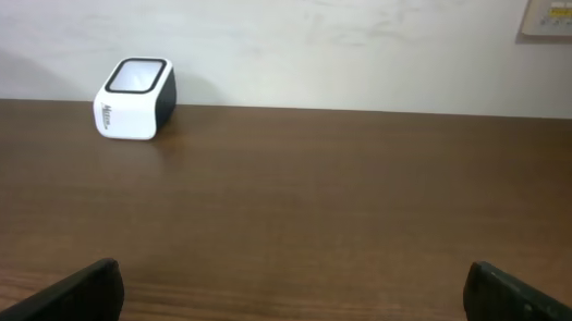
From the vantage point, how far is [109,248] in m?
0.337

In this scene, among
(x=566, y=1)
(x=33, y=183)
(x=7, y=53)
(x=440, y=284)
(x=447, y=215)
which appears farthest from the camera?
(x=7, y=53)

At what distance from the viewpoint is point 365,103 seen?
62.9 cm

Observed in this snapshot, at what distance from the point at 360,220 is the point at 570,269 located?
196mm

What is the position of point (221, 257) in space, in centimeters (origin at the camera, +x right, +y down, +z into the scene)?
(-5.9, 8.9, 32.9)

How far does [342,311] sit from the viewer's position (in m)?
0.283

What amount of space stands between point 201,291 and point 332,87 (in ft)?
1.394

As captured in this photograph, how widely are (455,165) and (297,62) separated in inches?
11.73

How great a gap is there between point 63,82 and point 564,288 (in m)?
0.764

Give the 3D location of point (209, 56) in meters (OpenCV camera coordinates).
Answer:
(-0.129, -0.178, 0.595)

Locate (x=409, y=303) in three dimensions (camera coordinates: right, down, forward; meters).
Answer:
(0.101, 0.117, 0.291)

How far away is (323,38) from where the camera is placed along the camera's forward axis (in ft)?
1.877

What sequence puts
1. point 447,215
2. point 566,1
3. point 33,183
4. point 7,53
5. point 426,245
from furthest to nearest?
1. point 7,53
2. point 566,1
3. point 33,183
4. point 447,215
5. point 426,245

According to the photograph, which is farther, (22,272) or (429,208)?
(429,208)

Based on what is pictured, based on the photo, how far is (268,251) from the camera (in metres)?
0.337

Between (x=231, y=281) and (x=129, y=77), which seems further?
(x=129, y=77)

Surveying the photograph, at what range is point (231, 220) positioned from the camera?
374 millimetres

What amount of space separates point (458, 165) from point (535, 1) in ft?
0.984

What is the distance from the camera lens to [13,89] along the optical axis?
0.645m

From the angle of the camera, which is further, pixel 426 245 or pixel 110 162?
pixel 110 162

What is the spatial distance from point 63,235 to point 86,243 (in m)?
0.029

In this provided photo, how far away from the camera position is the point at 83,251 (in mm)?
332

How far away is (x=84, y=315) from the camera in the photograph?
0.265 ft
